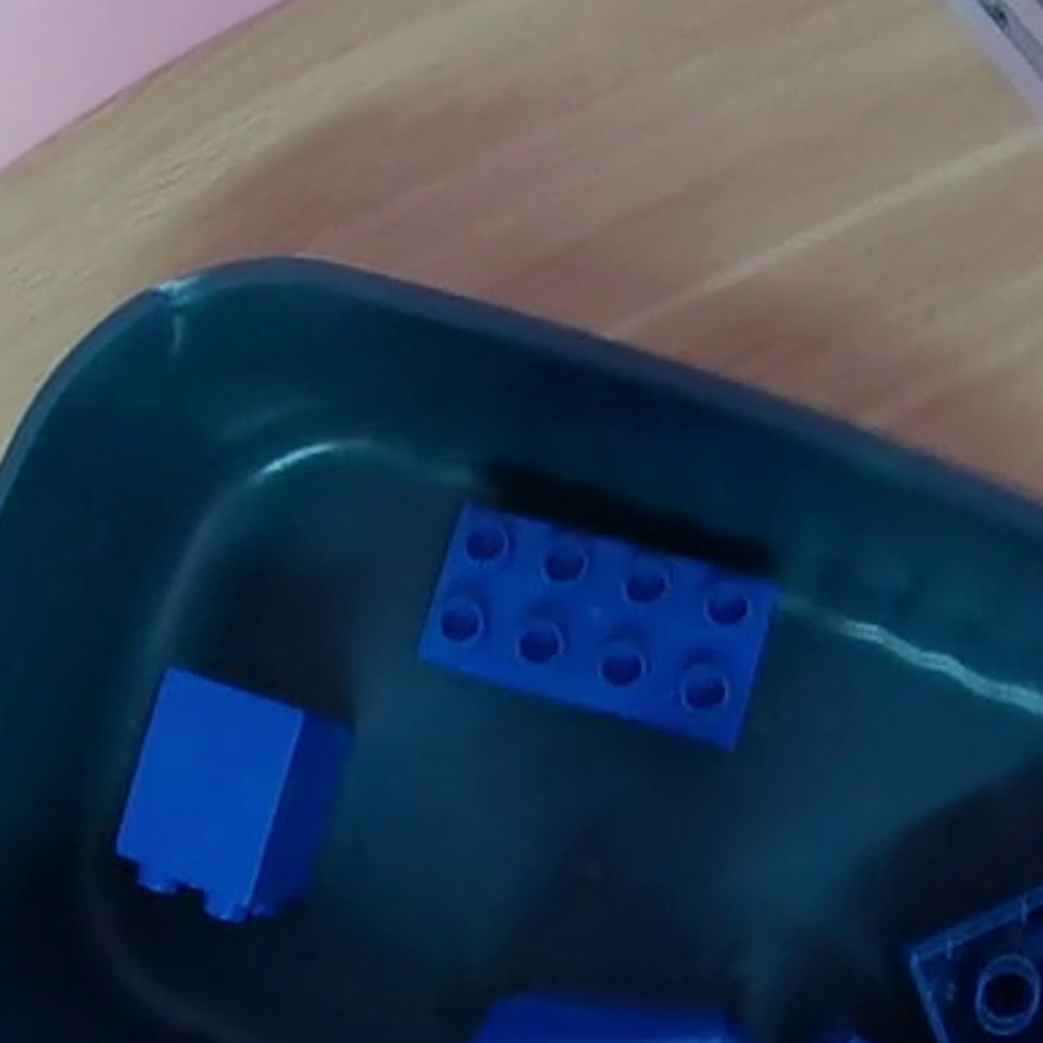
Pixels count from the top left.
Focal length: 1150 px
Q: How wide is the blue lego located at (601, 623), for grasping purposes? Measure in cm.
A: 3.2
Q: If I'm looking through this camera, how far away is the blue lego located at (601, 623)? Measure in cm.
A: 21.6
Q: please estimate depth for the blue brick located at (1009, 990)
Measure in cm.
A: 20.1
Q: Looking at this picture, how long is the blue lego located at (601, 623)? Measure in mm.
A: 63
